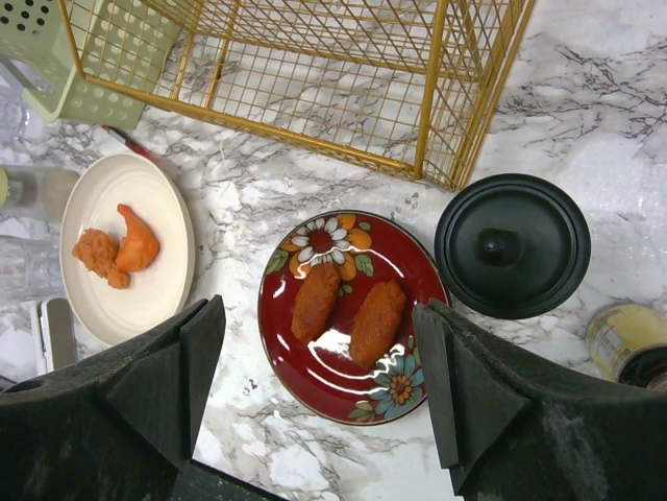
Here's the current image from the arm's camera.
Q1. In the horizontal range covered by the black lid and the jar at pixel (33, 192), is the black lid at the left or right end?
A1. Right

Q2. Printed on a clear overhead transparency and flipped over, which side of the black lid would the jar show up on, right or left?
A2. Right

